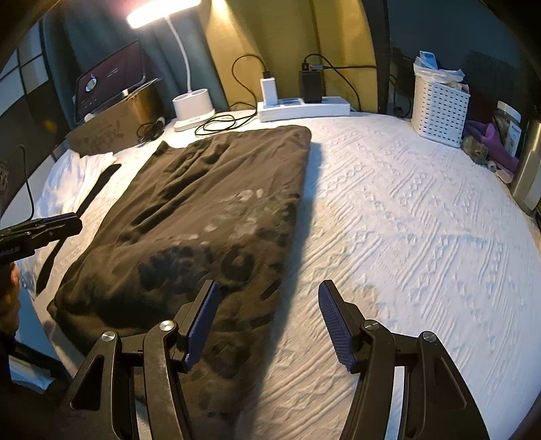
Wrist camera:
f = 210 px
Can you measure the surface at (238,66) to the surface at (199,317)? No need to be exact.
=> 0.47 m
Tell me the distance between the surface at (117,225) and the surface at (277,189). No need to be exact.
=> 0.20 m
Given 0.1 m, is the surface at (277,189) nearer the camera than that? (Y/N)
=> N
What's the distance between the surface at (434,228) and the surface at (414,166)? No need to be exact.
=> 0.11 m
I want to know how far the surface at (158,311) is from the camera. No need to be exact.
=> 0.13 m
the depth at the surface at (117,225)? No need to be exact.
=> 0.20 m
